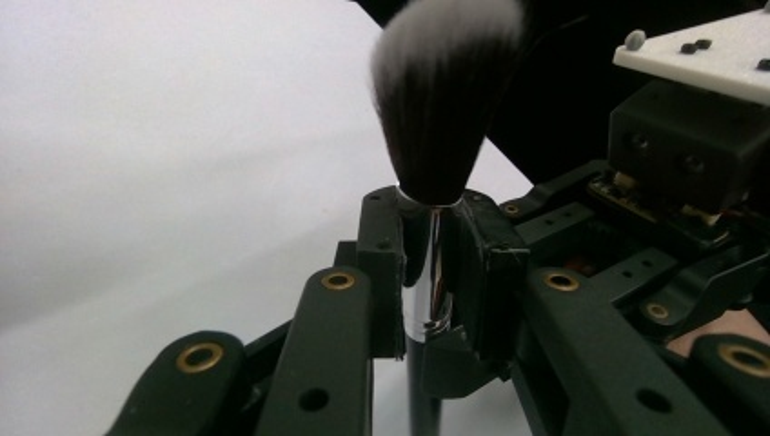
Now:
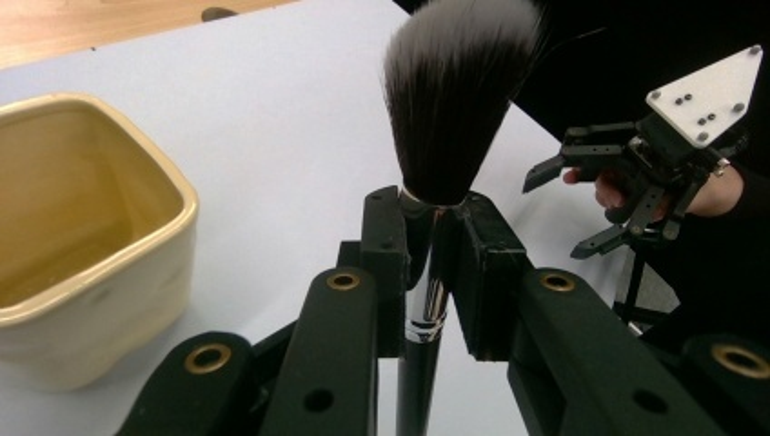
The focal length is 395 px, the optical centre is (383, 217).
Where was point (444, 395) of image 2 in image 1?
out of view
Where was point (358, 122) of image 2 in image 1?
[314, 108]
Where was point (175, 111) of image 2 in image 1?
[68, 30]
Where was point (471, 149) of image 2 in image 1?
on the gripper
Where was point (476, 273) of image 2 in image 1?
on the gripper
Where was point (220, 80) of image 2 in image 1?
[148, 21]
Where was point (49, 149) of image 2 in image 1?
out of view
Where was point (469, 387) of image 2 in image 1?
out of view
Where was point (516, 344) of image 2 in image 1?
on the gripper
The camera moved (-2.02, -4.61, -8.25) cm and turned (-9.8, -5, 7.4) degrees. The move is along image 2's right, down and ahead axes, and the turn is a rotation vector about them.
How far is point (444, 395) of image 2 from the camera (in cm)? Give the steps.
Match in image 1: out of view, so can't triangulate
Depth ≈ 28.1 cm
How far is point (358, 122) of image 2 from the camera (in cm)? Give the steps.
Match in image 1: (314, 108)
Lens distortion: small
Without the rotation = (314, 108) rotated by (9.8, 5, -7.4) degrees = (327, 41)
Shift in y = 41 − 122 = -81 px
Pixels from centre = 41 − 217 = -176 px
Depth = (focal length × move down − pixels from centre × move ahead) ÷ shift = (395 × (-4.61) − (-176) × (-8.25)) ÷ (-81) = (-1820.95 − 1452) ÷ (-81) = -3272.95 ÷ (-81) = 40.4 cm
